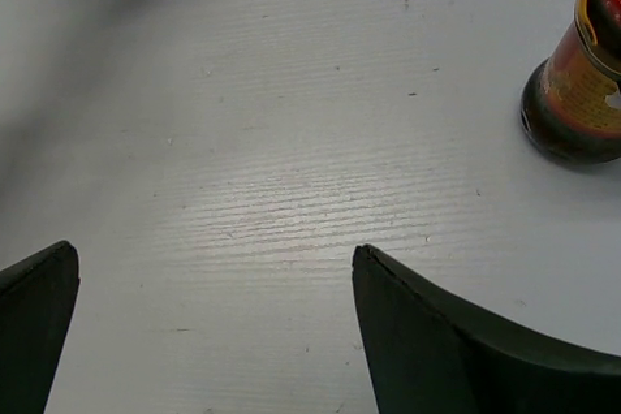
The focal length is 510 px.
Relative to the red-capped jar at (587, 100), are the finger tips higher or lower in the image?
lower
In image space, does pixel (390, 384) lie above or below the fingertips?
below
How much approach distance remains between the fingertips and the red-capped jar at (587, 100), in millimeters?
98 millimeters
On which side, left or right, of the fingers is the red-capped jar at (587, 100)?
right
